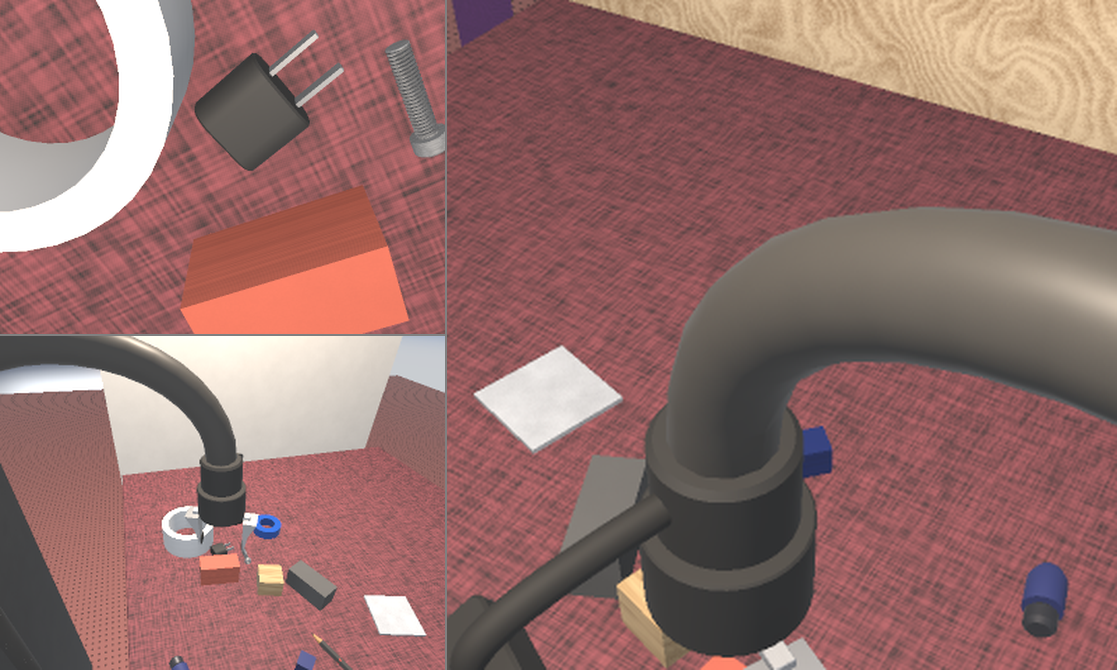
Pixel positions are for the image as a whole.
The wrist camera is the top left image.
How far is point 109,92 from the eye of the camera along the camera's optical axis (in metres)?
0.174

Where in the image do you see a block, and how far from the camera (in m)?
(291, 282), 0.152 m

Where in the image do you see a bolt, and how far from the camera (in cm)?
(416, 103), 15.9 cm

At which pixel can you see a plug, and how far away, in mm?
[258,108], 153 mm

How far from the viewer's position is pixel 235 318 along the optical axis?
0.159 meters

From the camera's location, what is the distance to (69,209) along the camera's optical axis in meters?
0.137

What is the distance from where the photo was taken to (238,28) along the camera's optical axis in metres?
0.163

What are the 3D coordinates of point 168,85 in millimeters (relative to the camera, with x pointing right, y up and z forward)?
(-12, 19, 122)

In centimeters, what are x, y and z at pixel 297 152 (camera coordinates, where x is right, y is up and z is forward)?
(2.6, 0.5, 17.8)

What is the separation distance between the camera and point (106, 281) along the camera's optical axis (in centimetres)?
20.6

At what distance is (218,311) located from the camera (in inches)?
6.23

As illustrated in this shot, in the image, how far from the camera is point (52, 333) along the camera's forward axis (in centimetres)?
21.9

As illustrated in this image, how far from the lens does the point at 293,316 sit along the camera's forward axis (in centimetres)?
15.8
